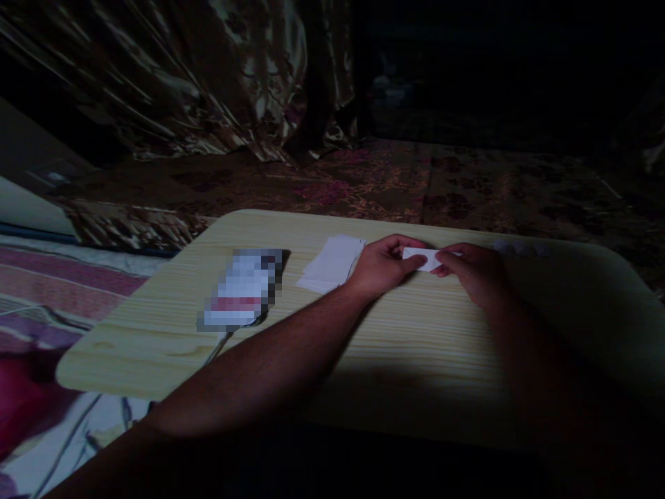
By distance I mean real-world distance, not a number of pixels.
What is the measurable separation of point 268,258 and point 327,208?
46.4 centimetres

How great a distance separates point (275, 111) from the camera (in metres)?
0.952

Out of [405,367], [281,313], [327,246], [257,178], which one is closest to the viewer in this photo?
[405,367]

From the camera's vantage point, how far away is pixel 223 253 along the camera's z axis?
0.413 meters

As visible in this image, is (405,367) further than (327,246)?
No

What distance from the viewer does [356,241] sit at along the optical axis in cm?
41.0

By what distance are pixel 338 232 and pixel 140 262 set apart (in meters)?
0.807

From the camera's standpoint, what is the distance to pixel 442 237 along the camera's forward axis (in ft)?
1.273

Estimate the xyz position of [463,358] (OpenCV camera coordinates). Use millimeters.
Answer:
(155, 174, 232)

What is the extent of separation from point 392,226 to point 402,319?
0.798ft

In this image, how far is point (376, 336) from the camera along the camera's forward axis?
278 millimetres

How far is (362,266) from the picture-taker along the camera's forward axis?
0.287m

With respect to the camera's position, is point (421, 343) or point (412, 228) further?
point (412, 228)

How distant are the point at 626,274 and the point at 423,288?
0.369m

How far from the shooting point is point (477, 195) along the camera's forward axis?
0.761m

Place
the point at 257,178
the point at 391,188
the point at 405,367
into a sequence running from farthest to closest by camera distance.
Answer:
the point at 257,178 → the point at 391,188 → the point at 405,367

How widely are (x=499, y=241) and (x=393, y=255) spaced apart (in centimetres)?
22.9

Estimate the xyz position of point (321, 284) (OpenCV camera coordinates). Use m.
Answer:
(-0.015, 0.071, 0.352)

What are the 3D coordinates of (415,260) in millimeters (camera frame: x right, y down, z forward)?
(113, 20, 284)

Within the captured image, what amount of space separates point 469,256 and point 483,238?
0.152 m

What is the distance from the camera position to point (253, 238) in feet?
1.475

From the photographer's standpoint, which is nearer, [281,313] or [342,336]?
[342,336]

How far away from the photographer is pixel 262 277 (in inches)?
14.70
